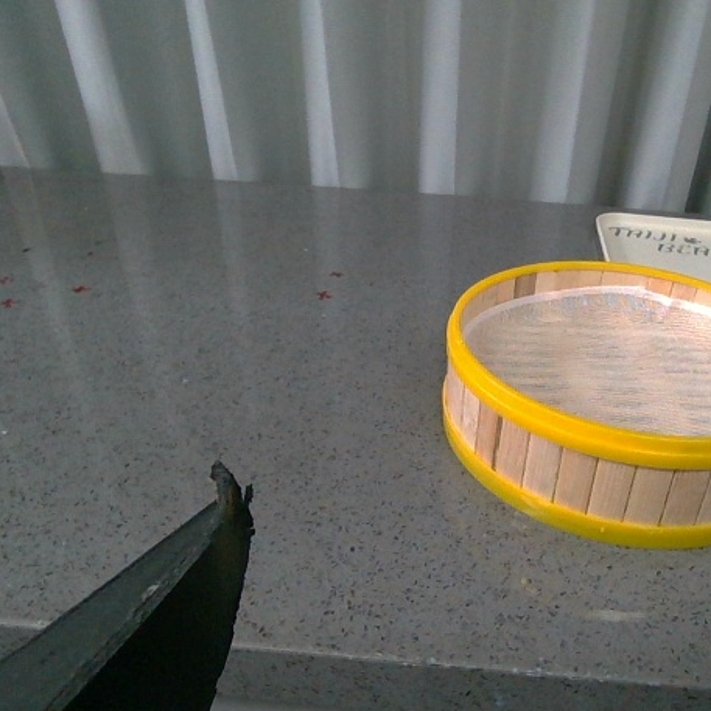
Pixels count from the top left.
range to the basket at (651, 481) from gripper tips: 20.9 centimetres
